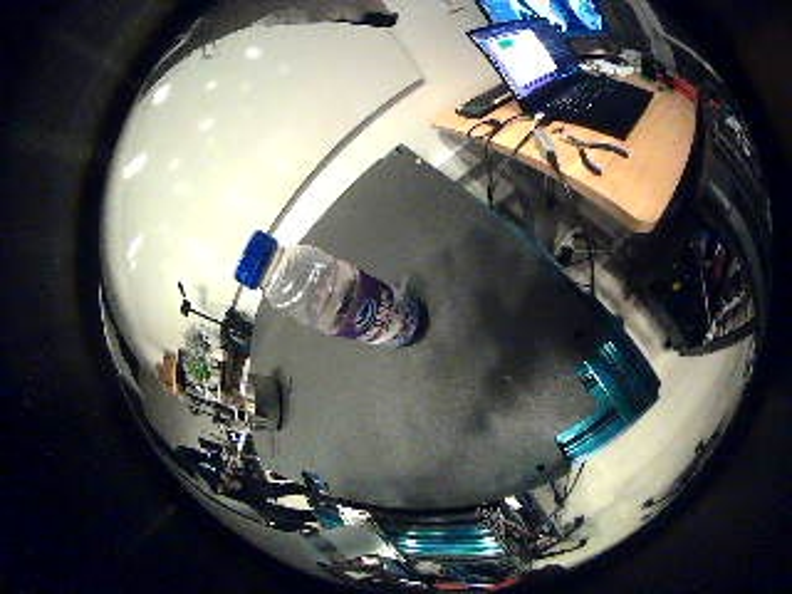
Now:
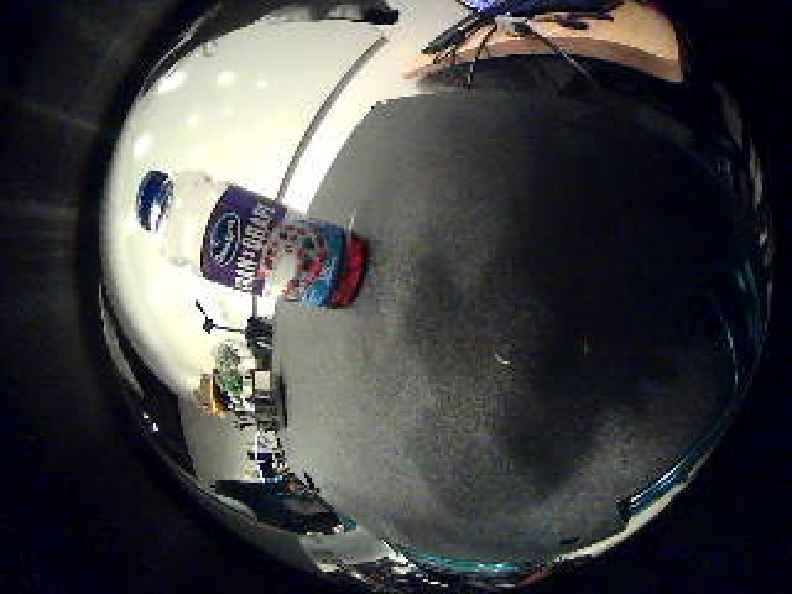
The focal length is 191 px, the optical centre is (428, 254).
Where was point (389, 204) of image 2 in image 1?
[442, 286]
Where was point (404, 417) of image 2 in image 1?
[455, 405]
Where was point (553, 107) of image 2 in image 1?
[546, 270]
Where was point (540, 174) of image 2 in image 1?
[530, 308]
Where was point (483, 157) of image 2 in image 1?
[506, 286]
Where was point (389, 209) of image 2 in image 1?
[443, 290]
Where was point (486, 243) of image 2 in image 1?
[503, 332]
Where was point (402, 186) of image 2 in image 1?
[452, 278]
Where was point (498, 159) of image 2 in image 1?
[513, 292]
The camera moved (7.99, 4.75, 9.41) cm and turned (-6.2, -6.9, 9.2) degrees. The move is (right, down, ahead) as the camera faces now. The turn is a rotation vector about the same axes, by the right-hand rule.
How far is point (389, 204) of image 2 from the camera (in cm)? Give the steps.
Same point in image 1: (442, 286)
Lens distortion: small
Corrected for the turn = (442, 286) rotated by (6.2, 6.9, -9.2) degrees = (468, 261)
Shift in x = 468 - 389 = 79 px
Pixels from centre = 468 - 428 = 40 px
Depth = (focal length * move right - pixels from centre * move ahead) / shift = (191 * 7.99 - 40 * 9.41) / 79 = (1526.09 - 376.4) / 79 = 1149.69 / 79 = 14.6 cm
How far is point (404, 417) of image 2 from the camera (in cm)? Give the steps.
Same point in image 1: (455, 405)
Lens distortion: too large to triangulate
Depth by eye ≈ 7.2 cm
